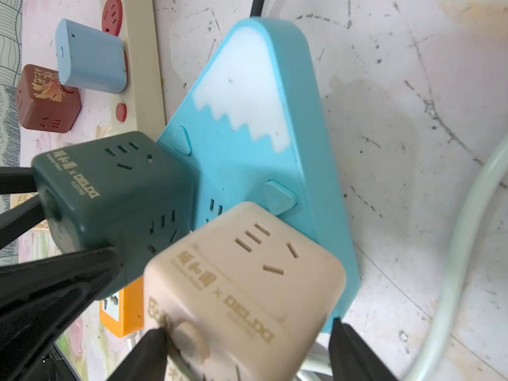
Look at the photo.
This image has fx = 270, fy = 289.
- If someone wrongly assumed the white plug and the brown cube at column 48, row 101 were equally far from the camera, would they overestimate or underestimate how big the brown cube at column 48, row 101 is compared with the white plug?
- Underestimate.
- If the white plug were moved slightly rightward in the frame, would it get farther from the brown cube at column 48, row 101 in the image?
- Yes.
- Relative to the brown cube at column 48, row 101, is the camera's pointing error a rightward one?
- Yes.
